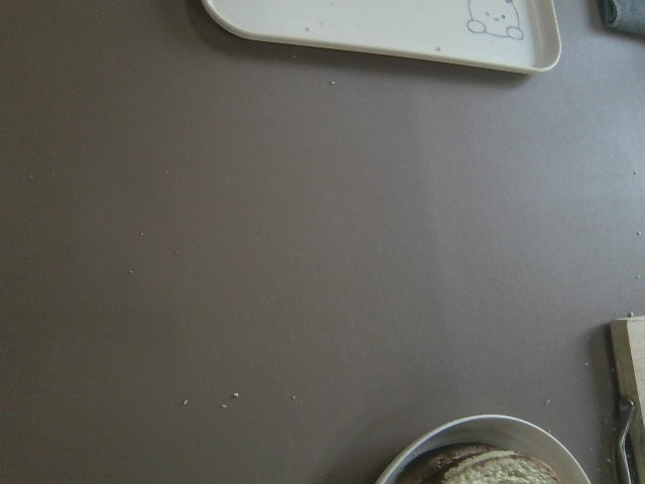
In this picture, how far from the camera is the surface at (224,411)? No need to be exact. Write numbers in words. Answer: Twenty-seven centimetres.
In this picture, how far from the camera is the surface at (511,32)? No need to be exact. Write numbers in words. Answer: Forty centimetres.
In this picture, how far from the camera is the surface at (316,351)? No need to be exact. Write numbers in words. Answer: Twenty-nine centimetres.
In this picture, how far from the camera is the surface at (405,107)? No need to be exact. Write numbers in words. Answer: Thirty-five centimetres.
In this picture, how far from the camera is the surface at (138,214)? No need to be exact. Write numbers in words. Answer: Twenty-seven centimetres.
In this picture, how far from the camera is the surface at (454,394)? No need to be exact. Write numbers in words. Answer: Thirty-two centimetres.
